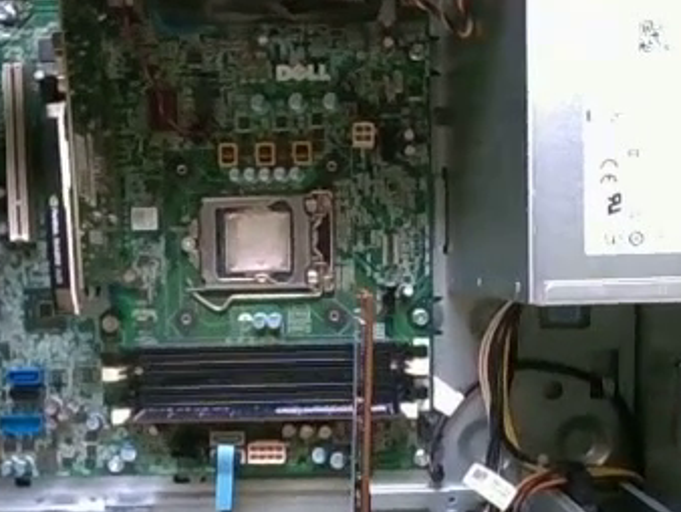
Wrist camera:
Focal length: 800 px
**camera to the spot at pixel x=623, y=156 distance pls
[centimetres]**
26.5 centimetres

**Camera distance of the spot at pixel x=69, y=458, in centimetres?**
39.4 centimetres

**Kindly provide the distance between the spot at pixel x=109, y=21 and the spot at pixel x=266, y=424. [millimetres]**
214 millimetres

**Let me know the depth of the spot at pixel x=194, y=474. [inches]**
15.8 inches

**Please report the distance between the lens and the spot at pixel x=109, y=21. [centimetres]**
39.8 centimetres

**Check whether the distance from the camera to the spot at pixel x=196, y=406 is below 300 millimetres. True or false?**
false

